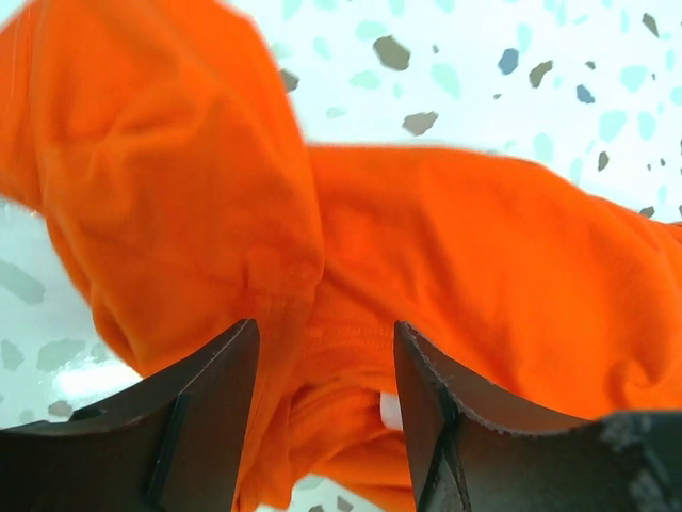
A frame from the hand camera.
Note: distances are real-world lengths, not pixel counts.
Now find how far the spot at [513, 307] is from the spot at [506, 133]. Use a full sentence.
In the real scene, the spot at [506, 133] and the spot at [513, 307] are separated by 0.100 m, point to point.

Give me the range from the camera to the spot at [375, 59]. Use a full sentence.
The distance between the lens and the spot at [375, 59] is 0.213 m.

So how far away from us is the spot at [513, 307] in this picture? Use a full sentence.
The distance between the lens and the spot at [513, 307] is 0.234 m.

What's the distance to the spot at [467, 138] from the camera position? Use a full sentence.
The z-distance from the camera to the spot at [467, 138] is 0.233 m.

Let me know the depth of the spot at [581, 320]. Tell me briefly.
The scene depth at the spot at [581, 320] is 0.254 m.

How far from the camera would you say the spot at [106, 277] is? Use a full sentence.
From the lens, the spot at [106, 277] is about 0.174 m away.

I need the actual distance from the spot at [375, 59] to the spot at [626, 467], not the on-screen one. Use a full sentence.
A straight line from the spot at [375, 59] to the spot at [626, 467] would be 0.216 m long.

